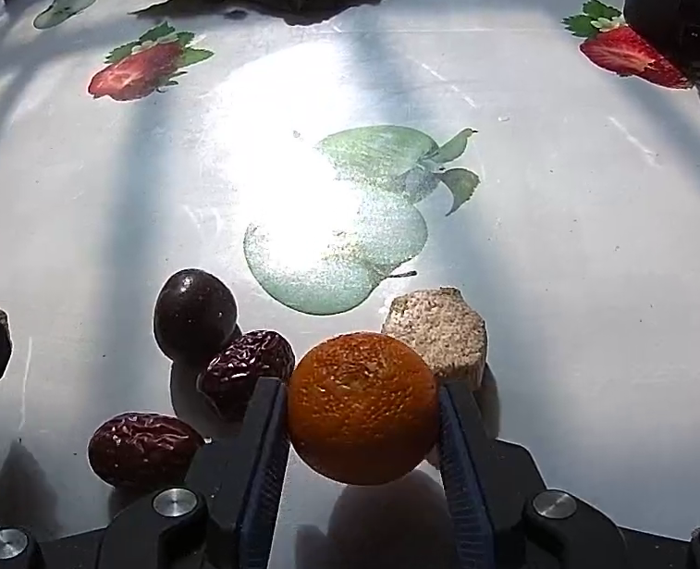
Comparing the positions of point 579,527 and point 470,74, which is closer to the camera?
point 579,527

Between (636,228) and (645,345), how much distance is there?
0.046 metres

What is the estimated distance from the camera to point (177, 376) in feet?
0.527

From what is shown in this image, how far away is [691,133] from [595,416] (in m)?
0.136

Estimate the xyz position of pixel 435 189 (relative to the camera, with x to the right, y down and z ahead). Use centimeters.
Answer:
(3.0, -3.3, 19.4)

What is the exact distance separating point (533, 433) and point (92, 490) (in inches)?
4.70

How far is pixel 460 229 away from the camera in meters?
0.181

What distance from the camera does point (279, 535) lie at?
12.9cm

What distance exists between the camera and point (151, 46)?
0.988 feet

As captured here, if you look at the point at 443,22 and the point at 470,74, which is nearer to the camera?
the point at 470,74

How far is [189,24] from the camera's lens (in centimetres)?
31.4

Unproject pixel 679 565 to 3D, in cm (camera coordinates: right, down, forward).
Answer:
(4.8, 4.2, 6.5)

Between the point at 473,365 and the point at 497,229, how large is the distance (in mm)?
62

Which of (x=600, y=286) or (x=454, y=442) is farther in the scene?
(x=600, y=286)

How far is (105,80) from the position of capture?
0.929ft

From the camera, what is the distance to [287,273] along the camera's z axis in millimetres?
179

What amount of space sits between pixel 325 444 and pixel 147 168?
0.528 ft

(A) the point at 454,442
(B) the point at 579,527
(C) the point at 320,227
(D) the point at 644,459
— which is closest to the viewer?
(B) the point at 579,527

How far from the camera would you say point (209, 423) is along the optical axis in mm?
150

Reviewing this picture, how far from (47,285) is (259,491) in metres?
0.148

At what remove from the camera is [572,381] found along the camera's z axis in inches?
5.62

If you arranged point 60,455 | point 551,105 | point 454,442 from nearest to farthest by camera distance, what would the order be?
point 454,442 < point 60,455 < point 551,105

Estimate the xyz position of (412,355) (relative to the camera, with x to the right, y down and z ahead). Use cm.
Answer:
(1.3, 1.4, 11.3)
